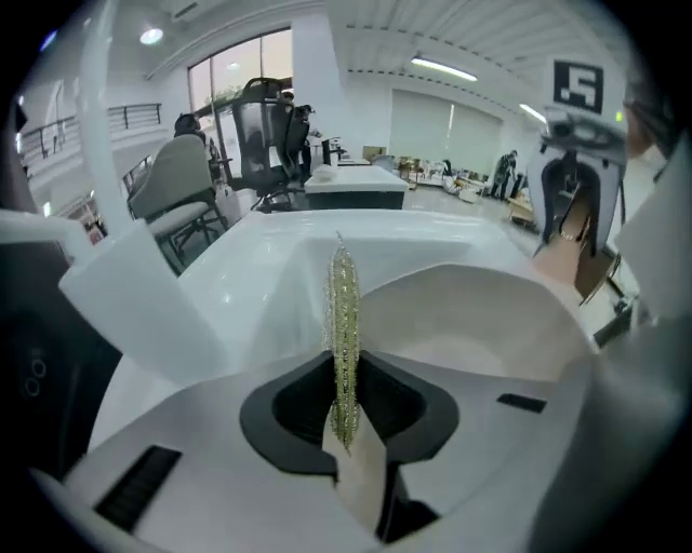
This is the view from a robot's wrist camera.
[request] For this image, determine the depth of the thin yellow-green scrubber at (343,324). [m] Round it.
[reply] 0.1
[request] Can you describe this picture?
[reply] A fisheye view shows a gripper with a slender yellow-green item between its jaws, above a white surface in a bright room with office chairs, a desk and people in the background.
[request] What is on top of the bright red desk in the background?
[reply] The desk is white, not red.
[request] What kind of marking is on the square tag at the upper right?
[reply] A blocky black-and-white pattern
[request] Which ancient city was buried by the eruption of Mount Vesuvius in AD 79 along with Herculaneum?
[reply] Pompeii was buried by that eruption along with Herculaneum.
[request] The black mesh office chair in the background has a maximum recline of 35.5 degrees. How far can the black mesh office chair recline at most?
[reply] It can recline up to 35.5 degrees.
